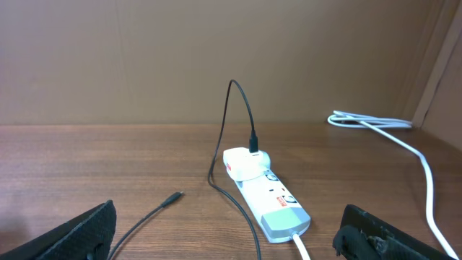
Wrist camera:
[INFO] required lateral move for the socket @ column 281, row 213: right
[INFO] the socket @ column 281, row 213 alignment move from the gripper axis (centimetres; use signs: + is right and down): (7.0, 15.9)
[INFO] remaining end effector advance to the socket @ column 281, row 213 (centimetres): 16.5
